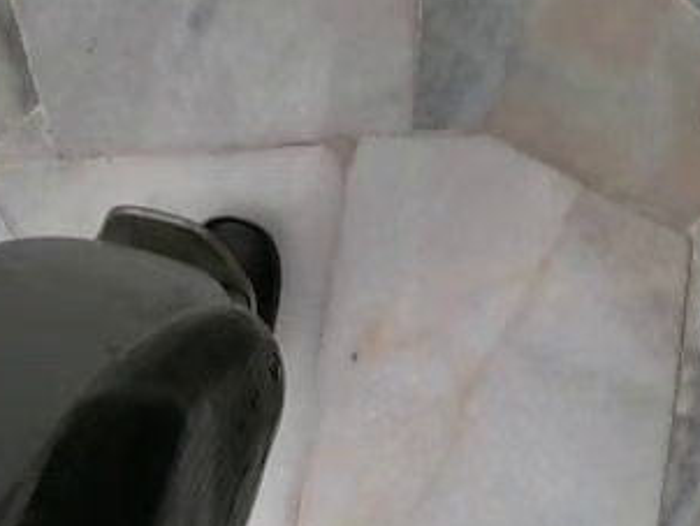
The surface at x=290, y=337 sits 63 centimetres from the camera.
The camera is separated from the surface at x=126, y=33 by 61 centimetres.
The estimated depth of the surface at x=613, y=358 from the camera is 63 centimetres.
The vector from the surface at x=434, y=302 to the surface at x=144, y=66 has a length of 24 centimetres.
The surface at x=144, y=66 has a depth from the camera of 62 centimetres.
